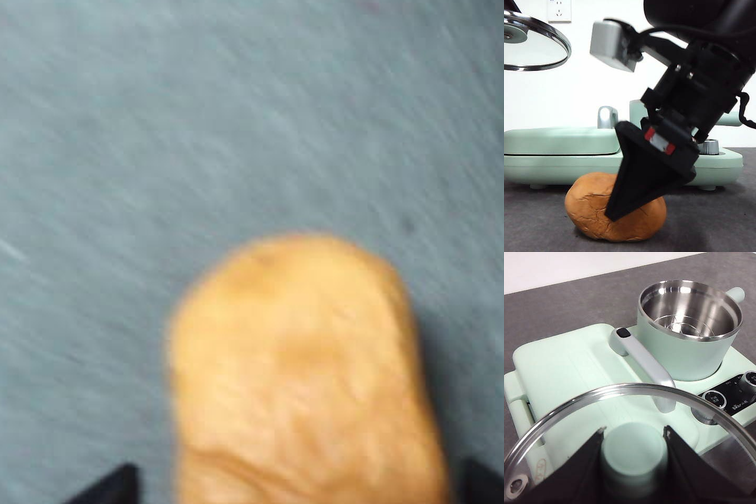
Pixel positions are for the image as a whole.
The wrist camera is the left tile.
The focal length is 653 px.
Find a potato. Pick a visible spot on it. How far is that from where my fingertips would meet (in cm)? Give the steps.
Where the fingertips would meet: pixel (302, 483), depth ≈ 12.3 cm
Potato: pixel (314, 461), depth ≈ 10.4 cm
Forward = object depth - fingertip depth = 10.4 - 12.3 = -1.9 cm
Right of the fingertips ≈ 0.2 cm
Down from the fingertips ≈ -0.8 cm
Straight-line distance = √(forward² + right² + down²) = √((-1.9)² + 0.2² + (-0.8)²) = 2.1 cm
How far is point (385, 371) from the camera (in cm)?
10.7
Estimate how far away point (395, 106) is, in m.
0.173
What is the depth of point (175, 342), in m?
0.117
